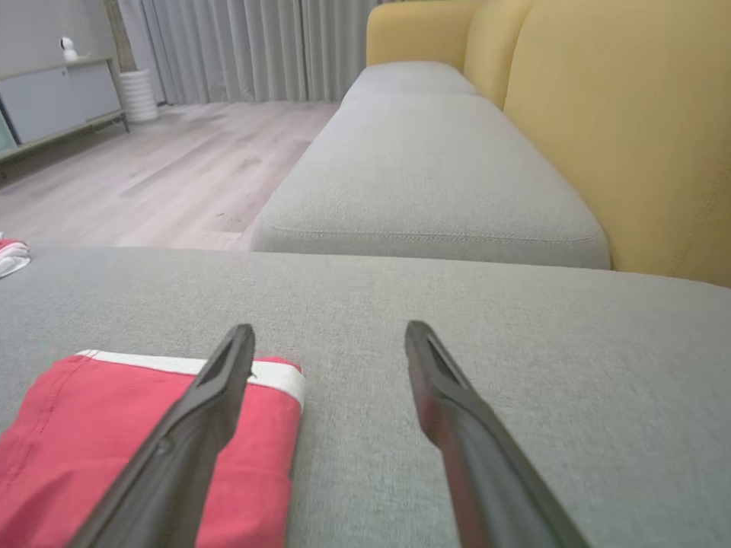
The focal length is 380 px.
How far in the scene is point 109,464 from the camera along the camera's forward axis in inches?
6.10

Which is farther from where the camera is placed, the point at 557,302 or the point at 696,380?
the point at 557,302

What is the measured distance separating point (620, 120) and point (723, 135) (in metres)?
0.209

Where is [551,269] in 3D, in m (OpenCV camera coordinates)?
(0.200, -0.004, 0.429)

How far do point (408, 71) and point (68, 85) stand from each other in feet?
6.536

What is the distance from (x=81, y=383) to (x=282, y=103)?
12.085ft

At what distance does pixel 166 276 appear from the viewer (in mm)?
385

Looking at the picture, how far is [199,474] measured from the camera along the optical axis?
6.5 cm

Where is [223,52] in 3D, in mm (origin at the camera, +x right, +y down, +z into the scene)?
(-1284, -2001, 3396)

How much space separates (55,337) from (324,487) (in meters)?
0.272

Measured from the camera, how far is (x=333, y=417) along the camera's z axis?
0.236 meters

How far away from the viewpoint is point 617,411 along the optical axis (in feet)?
0.833

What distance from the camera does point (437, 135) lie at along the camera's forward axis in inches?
34.98

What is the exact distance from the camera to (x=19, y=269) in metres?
0.409

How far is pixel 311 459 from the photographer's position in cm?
21.2

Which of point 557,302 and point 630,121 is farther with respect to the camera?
point 630,121

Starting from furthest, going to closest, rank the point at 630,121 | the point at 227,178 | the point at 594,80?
the point at 227,178 > the point at 594,80 > the point at 630,121

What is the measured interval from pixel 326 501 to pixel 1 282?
450 millimetres

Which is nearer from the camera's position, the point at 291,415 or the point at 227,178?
the point at 291,415

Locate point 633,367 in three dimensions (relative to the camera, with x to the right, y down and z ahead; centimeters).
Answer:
(19.7, 6.9, 28.9)

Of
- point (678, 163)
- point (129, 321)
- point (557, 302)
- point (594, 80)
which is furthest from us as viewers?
point (594, 80)

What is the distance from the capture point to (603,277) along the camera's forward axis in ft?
1.374

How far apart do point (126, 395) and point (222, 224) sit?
4.133ft
